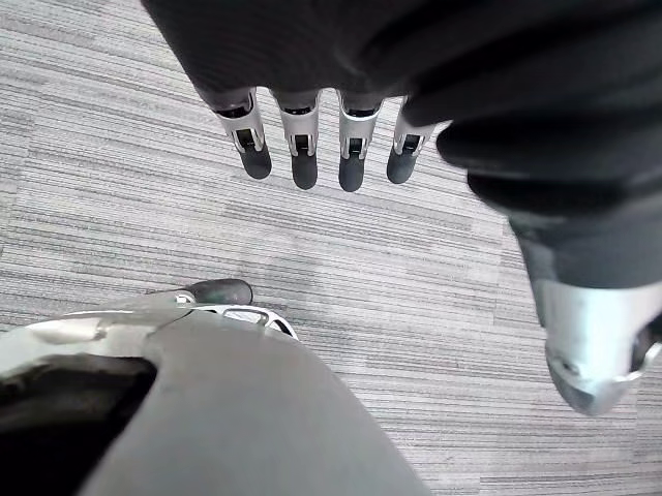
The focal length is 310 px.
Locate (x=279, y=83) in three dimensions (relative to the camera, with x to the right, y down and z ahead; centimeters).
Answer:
(-1.5, -4.4, 8.0)

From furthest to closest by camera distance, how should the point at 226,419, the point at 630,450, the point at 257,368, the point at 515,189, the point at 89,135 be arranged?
the point at 630,450 > the point at 89,135 > the point at 257,368 > the point at 226,419 > the point at 515,189

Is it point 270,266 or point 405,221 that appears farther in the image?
point 405,221

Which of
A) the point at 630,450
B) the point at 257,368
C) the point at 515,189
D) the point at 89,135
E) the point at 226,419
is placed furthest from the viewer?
the point at 630,450

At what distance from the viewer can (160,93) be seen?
538 millimetres

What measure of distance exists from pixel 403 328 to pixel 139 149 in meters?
0.58

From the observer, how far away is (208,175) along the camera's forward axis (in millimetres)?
550

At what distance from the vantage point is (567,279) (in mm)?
80

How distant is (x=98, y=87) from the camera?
0.52 meters

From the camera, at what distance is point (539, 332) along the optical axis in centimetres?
70.6

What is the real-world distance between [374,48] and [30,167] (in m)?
0.67

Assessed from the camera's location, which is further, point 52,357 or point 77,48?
point 77,48

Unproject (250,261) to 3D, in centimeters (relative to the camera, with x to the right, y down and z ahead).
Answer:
(-16.1, 0.7, 56.2)

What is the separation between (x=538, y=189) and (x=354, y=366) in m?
0.58

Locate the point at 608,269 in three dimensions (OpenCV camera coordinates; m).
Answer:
(0.061, 0.003, 0.071)

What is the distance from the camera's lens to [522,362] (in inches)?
27.25

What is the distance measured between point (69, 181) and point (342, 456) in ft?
2.05

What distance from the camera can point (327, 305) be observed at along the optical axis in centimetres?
59.4

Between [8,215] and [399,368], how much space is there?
71.4cm

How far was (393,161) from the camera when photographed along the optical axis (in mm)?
154

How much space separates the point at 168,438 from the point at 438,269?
0.62 meters

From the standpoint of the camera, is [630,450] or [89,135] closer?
[89,135]

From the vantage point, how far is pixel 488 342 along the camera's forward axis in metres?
0.67
